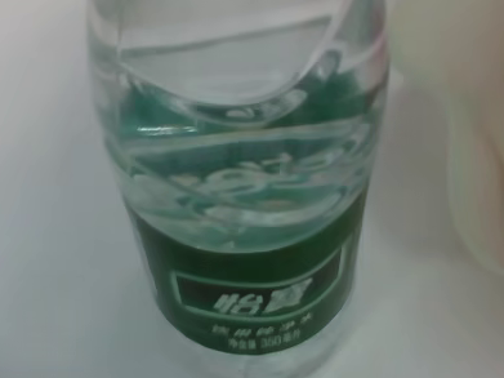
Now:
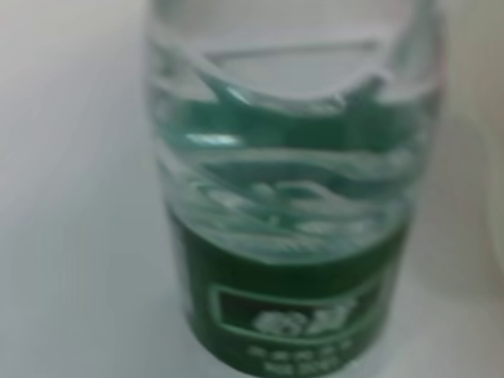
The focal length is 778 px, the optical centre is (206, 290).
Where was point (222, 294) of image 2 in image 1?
[181, 280]
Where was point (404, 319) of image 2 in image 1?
[371, 283]
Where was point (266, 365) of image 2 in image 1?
[229, 341]
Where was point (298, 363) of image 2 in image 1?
[260, 338]
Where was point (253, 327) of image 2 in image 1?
[213, 308]
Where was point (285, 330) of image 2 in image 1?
[245, 311]
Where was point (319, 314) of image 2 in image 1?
[276, 294]
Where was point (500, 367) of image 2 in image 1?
[465, 328]
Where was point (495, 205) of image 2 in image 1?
[463, 165]
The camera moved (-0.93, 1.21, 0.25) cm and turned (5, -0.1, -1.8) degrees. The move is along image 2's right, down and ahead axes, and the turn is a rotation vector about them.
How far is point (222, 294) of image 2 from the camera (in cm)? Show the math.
In image 1: (181, 280)
Lens distortion: small
Corrected for the turn = (181, 280) rotated by (-5, 0.1, 1.8) degrees = (182, 347)
Disparity in y = 347 − 294 = 53 px
Pixels from centre = 347 − 290 = 57 px
Depth = (focal length × move down − pixels from centre × move ahead) ÷ disparity = (778 × 1.21 − 57 × 0.25) ÷ 53 = (941.38 − 14.25) ÷ 53 = 927.13 ÷ 53 = 17.5 cm
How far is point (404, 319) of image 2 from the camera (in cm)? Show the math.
In image 1: (371, 283)
Lens distortion: small
Corrected for the turn = (371, 283) rotated by (-5, 0.1, 1.8) degrees = (372, 356)
Disparity in y = 356 − 319 = 37 px
Pixels from centre = 356 − 290 = 66 px
Depth = (focal length × move down − pixels from centre × move ahead) ÷ disparity = (778 × 1.21 − 66 × 0.25) ÷ 37 = (941.38 − 16.5) ÷ 37 = 924.88 ÷ 37 = 25.0 cm
